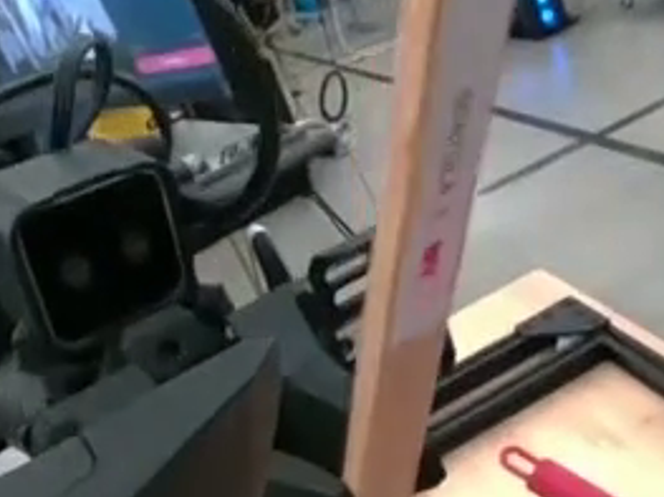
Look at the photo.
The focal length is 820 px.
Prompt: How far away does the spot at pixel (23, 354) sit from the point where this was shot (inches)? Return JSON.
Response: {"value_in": 10.1}

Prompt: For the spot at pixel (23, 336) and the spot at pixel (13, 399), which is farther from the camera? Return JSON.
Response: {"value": "spot at pixel (13, 399)"}

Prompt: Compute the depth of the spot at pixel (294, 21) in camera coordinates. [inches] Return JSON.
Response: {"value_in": 230.3}

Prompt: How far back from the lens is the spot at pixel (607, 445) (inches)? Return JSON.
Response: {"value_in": 22.8}

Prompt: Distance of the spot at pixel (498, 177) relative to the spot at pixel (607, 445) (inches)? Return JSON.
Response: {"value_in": 110.4}

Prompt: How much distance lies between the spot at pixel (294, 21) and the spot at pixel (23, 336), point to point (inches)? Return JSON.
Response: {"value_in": 230.1}

